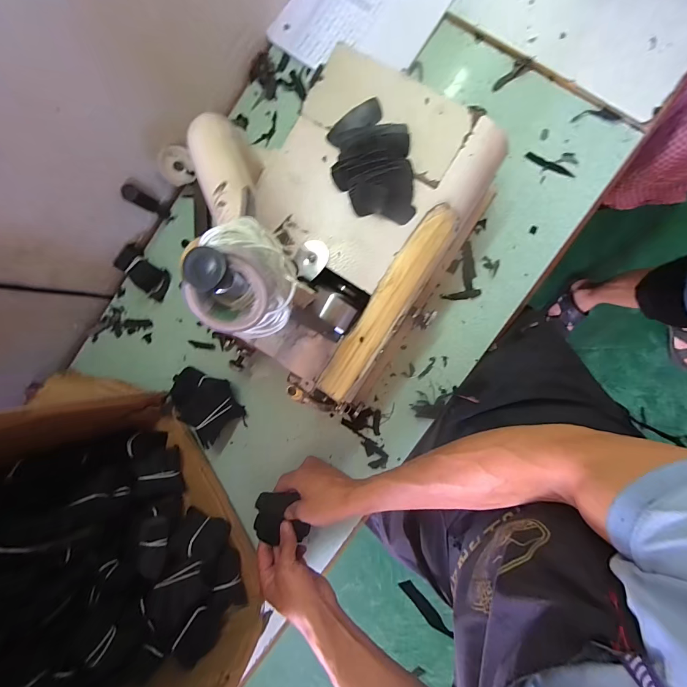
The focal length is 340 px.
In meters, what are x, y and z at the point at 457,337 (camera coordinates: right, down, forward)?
(0.167, -0.009, 0.498)

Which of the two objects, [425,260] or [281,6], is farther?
[281,6]

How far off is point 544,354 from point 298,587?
44.9 cm

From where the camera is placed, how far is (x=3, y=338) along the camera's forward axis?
0.50 m

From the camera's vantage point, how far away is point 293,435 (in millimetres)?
533

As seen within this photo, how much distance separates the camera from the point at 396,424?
0.51m

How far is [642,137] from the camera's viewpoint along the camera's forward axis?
469mm

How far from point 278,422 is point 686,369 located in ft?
4.55

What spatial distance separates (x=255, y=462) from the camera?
0.54 metres

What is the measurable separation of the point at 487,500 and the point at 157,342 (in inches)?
20.70

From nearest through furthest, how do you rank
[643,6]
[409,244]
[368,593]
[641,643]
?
[641,643] → [409,244] → [643,6] → [368,593]

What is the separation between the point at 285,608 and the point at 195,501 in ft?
0.71

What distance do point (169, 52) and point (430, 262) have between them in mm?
417

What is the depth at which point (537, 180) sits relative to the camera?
1.590 feet

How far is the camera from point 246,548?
0.53 meters

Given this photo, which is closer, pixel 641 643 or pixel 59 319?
pixel 641 643

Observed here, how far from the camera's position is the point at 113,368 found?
0.58 metres

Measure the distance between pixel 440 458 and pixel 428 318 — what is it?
0.18 metres

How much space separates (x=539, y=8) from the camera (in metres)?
0.48

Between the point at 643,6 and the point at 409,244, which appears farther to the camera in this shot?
the point at 643,6

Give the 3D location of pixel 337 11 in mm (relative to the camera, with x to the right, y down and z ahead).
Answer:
(-9, -503, 516)

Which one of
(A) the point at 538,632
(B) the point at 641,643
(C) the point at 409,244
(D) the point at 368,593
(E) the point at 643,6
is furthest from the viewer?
(D) the point at 368,593

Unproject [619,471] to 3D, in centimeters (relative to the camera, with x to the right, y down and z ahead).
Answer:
(19.7, 9.1, 24.2)
